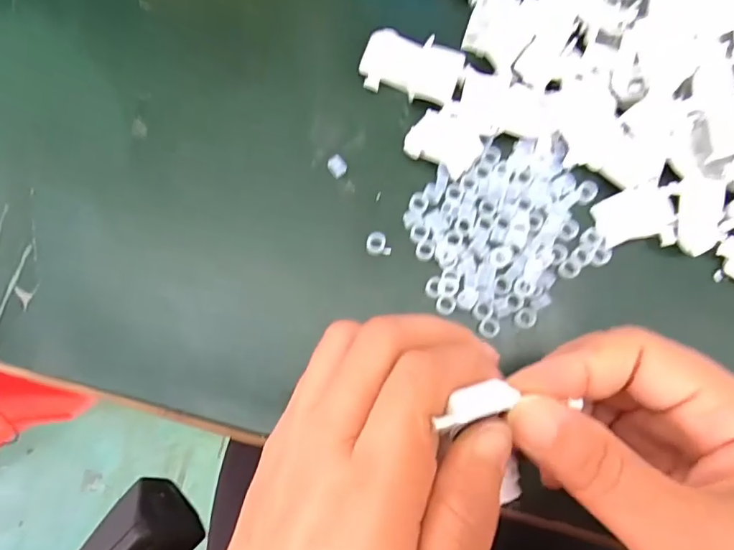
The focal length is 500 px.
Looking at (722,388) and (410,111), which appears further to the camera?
(410,111)

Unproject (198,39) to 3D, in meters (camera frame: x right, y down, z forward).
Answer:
(-0.091, -0.127, 0.272)

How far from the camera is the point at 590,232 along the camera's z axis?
238mm

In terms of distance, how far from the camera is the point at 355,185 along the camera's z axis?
9.82 inches

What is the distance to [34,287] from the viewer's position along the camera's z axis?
0.801ft

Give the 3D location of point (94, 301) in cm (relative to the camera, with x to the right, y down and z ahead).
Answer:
(-13.2, 1.3, 24.5)

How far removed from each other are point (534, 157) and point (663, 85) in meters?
0.065

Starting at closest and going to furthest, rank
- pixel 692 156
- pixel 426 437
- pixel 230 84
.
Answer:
pixel 426 437
pixel 692 156
pixel 230 84

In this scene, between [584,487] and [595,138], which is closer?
[584,487]

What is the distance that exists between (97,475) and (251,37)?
97.0 cm

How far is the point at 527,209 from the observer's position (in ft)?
0.789

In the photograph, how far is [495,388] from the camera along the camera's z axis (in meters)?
0.152

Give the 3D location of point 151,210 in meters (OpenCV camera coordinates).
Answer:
(-0.108, -0.033, 0.253)

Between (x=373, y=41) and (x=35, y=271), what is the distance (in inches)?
7.97

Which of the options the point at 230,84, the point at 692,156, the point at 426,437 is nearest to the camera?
the point at 426,437

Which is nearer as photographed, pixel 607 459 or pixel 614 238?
pixel 607 459

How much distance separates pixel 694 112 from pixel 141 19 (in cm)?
28.4

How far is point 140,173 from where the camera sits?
0.256 metres

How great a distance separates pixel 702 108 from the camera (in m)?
0.229

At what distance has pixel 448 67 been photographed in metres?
0.253

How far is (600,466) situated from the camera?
144 millimetres

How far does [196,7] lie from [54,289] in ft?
0.550

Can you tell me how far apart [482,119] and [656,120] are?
0.259ft
